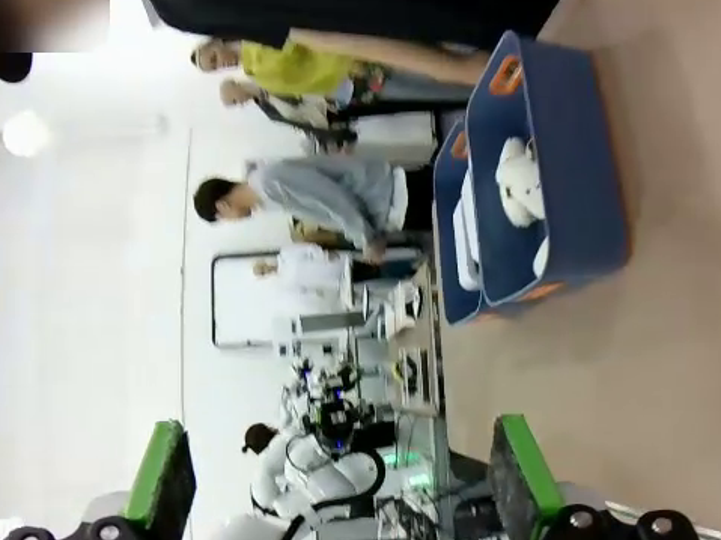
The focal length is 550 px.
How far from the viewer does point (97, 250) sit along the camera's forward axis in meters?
5.004

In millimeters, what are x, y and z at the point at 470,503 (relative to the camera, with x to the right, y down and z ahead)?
(444, 956, 2062)

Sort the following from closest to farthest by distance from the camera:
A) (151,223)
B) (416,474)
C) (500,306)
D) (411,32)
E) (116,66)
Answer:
(500,306)
(411,32)
(416,474)
(116,66)
(151,223)

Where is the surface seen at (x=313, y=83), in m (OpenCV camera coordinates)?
(-0.203, -0.794, 2.226)

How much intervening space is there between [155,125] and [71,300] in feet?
6.491

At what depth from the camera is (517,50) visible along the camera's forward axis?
56.3 centimetres

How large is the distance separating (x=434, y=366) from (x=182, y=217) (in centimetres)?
395.2

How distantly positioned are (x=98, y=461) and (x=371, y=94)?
13.723 ft

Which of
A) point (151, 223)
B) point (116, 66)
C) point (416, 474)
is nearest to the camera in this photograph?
point (416, 474)

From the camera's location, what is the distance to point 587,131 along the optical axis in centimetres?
51.2

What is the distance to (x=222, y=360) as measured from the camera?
5121mm

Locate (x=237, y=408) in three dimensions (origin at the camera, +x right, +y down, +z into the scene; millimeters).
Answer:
(-1193, 1325, 5038)

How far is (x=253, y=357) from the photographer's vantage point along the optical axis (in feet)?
17.082

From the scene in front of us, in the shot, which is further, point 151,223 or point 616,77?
point 151,223

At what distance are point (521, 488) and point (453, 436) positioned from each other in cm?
114.2

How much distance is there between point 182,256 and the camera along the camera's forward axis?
5247 mm

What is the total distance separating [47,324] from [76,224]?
3.405 ft

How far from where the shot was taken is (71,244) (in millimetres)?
4939

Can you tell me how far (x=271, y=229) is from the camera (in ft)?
18.277

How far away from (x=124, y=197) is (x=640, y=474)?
18.138ft

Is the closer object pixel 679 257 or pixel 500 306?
pixel 679 257

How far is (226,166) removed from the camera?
5.568 meters

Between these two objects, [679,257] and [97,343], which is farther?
[97,343]
